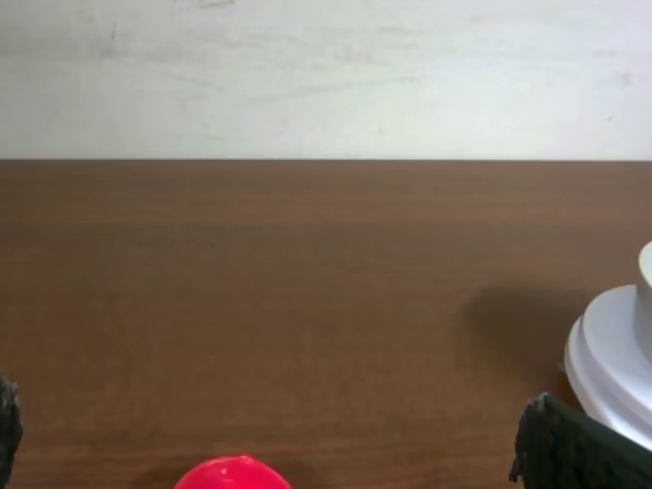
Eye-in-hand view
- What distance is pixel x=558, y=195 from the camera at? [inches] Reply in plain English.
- Measured from the camera, pixel x=558, y=195 is 22.9 inches away.
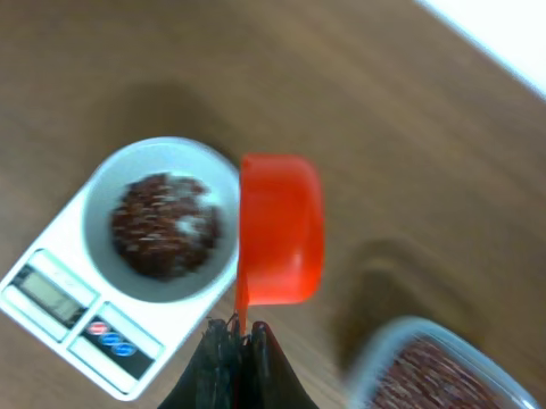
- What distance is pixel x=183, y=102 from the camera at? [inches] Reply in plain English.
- Measured from the camera, pixel x=183, y=102 is 14.5 inches away.
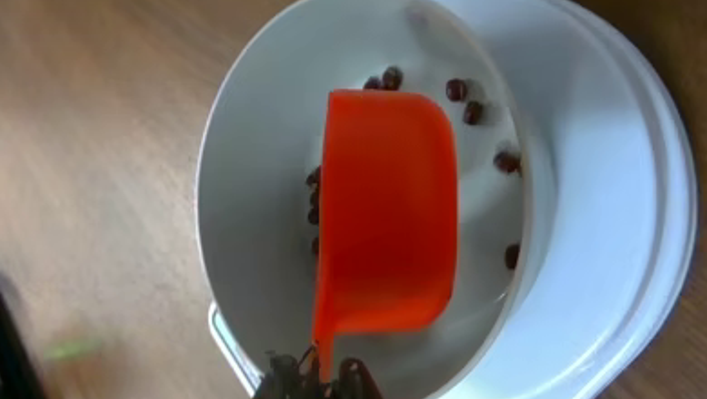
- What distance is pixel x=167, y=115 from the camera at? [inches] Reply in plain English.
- Measured from the camera, pixel x=167, y=115 is 14.4 inches away.
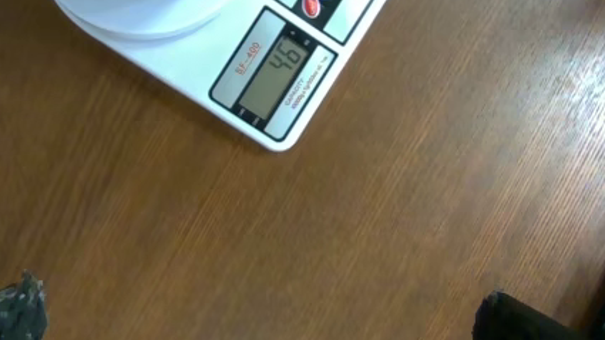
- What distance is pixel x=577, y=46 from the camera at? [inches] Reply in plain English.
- Measured from the camera, pixel x=577, y=46 is 12.5 inches away.
